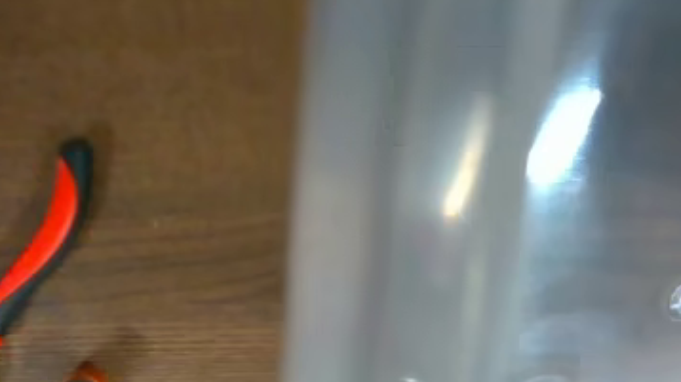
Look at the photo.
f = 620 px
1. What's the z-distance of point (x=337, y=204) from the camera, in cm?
25.0 centimetres
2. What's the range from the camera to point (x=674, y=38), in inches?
10.3 inches
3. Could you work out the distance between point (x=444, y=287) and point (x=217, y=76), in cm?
12.4 centimetres
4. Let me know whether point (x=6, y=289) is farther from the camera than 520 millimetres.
no
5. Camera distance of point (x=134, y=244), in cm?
23.8 centimetres
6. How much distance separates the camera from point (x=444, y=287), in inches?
10.0 inches
